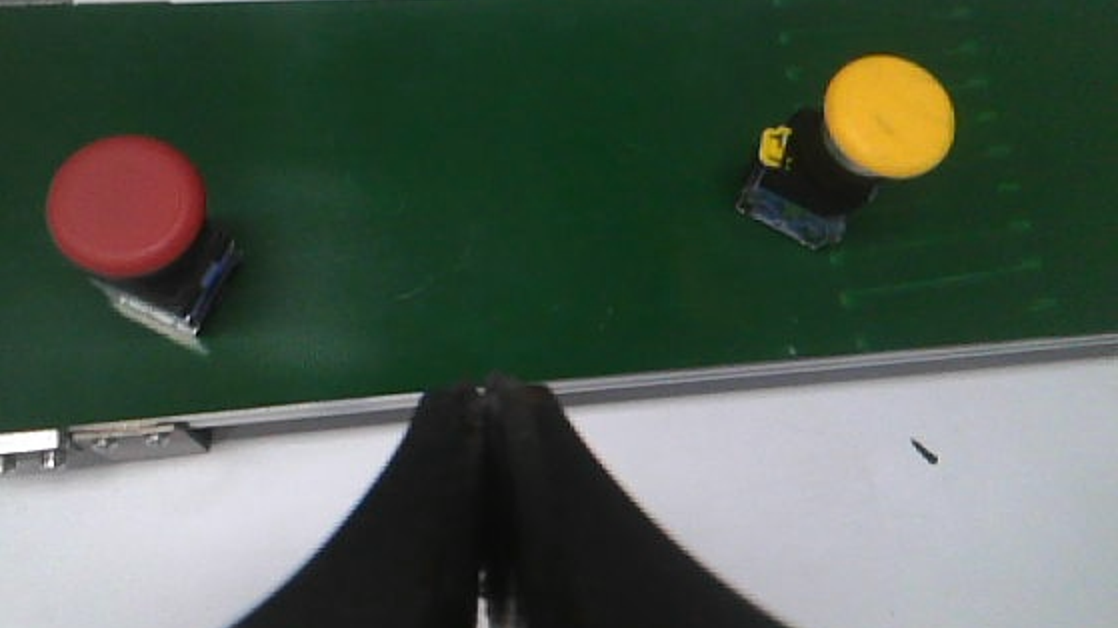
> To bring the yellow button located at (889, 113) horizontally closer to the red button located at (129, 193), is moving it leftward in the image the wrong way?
No
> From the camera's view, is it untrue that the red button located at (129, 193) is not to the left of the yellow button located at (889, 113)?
Yes
